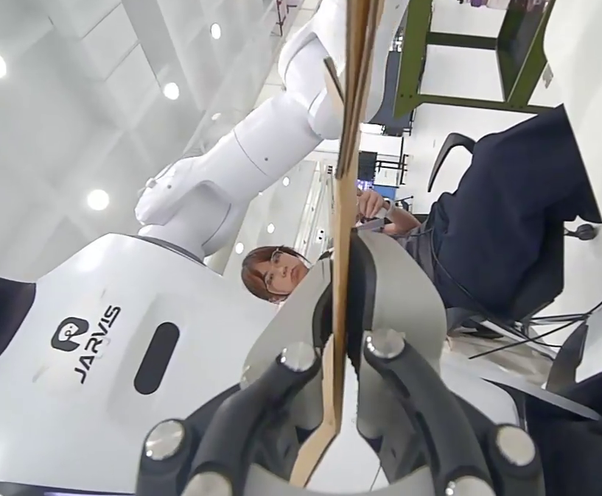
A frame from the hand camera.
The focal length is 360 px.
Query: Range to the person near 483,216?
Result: roughly 25.0 in
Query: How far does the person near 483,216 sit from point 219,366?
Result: roughly 21.1 in
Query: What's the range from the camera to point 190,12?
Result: roughly 204.5 in
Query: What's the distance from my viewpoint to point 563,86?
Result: roughly 13.9 in
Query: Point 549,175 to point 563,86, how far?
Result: roughly 8.2 in
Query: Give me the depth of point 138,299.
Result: roughly 14.4 in
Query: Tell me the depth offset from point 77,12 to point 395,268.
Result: roughly -154.6 in
